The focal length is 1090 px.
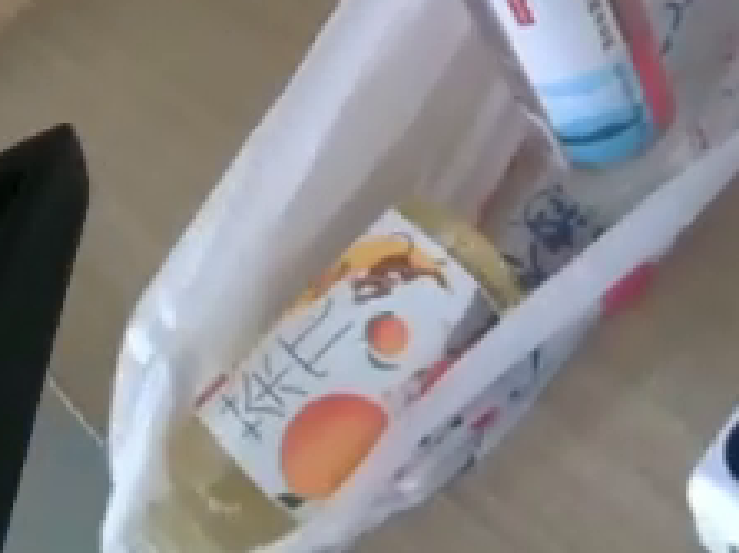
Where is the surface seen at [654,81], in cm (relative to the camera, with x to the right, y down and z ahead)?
(11.2, -7.7, 41.4)

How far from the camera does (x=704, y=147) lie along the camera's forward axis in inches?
18.17

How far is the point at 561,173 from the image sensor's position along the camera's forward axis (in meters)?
0.48

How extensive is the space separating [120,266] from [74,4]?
23.8 cm

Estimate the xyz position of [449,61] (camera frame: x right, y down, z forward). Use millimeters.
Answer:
(37, -100, 494)

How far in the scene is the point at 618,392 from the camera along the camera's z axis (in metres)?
0.43

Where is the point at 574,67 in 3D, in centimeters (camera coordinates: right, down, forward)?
(7.5, -7.6, 38.3)

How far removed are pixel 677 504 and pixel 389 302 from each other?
130 millimetres

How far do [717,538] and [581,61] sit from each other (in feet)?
0.56

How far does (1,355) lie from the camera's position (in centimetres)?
9.7

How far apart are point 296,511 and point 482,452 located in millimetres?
81

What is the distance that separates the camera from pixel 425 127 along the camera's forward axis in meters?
0.50

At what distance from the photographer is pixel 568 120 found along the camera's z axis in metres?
0.41

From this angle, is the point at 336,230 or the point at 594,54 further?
the point at 336,230

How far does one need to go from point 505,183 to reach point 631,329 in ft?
0.31

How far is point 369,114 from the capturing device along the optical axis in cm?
47.5

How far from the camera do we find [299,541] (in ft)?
1.36

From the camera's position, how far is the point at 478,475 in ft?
1.43

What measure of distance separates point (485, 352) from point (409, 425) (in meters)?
0.04
